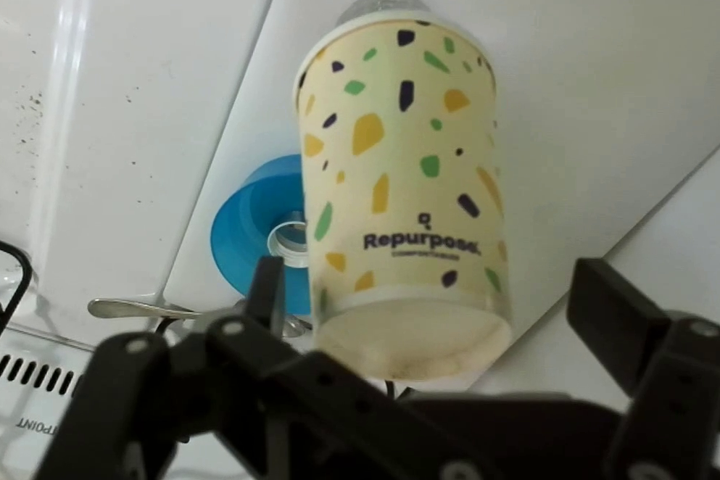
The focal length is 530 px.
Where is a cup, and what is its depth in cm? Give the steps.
Position in the image: (394, 94)
Edge pixels: (305, 193), (497, 180)
Apparent size = √((497 − 305)² + (193 − 180)²) = 192 px
Real size ≈ 6.5 cm
Depth = focal length × real size / apparent size = 530 × 6.5 / 192 = 17.9 cm
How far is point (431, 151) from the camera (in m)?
0.169
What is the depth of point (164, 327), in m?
0.485
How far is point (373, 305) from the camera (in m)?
0.149
